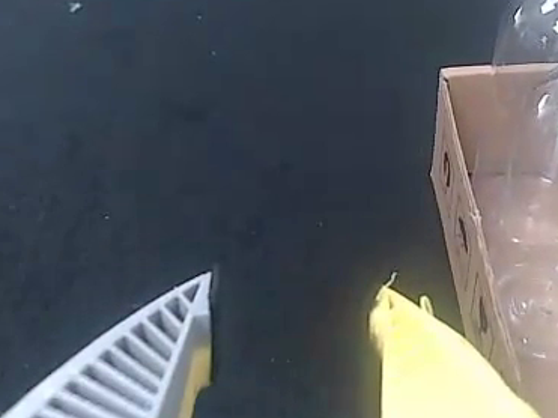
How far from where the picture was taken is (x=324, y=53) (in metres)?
0.35

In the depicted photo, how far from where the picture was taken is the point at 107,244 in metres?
0.27

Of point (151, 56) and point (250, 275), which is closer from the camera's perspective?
point (250, 275)

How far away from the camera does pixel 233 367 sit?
23.2 cm

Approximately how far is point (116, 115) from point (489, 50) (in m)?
0.19

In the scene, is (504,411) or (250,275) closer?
(504,411)

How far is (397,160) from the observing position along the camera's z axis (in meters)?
0.29

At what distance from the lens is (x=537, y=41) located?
18.4cm

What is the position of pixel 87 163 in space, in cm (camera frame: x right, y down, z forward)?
(-8.4, -2.0, 30.3)

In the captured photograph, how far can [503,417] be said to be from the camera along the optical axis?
0.09 meters

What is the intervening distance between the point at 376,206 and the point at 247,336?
76 millimetres

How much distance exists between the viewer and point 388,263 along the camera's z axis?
0.840 ft

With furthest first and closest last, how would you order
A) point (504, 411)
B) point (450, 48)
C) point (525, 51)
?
point (450, 48), point (525, 51), point (504, 411)

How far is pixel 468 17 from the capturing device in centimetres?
35.8

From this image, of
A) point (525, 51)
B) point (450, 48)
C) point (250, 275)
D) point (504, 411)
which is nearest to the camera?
point (504, 411)

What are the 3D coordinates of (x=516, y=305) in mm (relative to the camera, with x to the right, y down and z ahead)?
(80, 32, 233)

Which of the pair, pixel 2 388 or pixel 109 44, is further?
pixel 109 44

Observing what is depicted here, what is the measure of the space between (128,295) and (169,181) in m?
0.06

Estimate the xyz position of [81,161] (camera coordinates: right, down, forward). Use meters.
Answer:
(-0.087, -0.021, 0.304)

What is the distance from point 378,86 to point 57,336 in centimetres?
18.1

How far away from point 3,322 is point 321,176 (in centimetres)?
13.3

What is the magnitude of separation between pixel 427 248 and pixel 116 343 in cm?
17.4

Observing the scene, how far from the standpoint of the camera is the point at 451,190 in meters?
0.23
